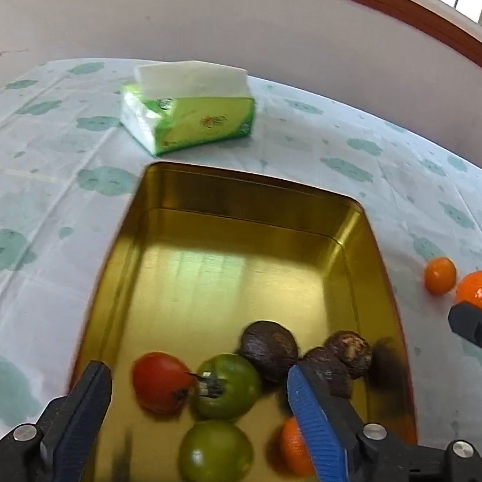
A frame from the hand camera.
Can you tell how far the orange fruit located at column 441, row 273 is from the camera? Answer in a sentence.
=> Along the camera's viewing axis, the orange fruit located at column 441, row 273 is 243 mm out.
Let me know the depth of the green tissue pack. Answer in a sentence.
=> The photo places the green tissue pack at a depth of 298 mm.
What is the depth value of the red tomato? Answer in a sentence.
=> Along the camera's viewing axis, the red tomato is 163 mm out.
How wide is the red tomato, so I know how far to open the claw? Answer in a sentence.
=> The width of the red tomato is 33 mm.
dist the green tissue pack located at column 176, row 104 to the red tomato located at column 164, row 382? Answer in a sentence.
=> The segment joining the green tissue pack located at column 176, row 104 and the red tomato located at column 164, row 382 has a length of 267 mm.
